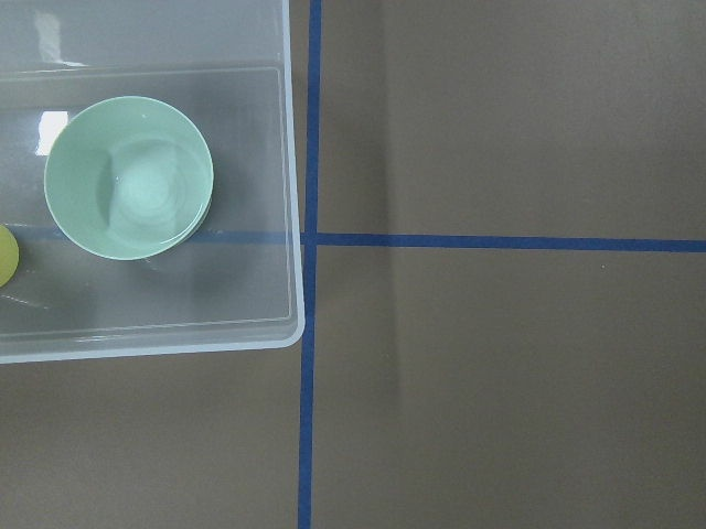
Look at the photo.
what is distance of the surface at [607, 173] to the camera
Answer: ~16.8 inches
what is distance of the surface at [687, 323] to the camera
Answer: ~16.4 inches
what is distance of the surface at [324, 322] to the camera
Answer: ~16.0 inches
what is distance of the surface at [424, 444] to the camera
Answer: ~15.7 inches
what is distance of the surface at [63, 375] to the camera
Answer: ~15.5 inches
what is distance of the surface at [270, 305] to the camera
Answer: ~16.0 inches
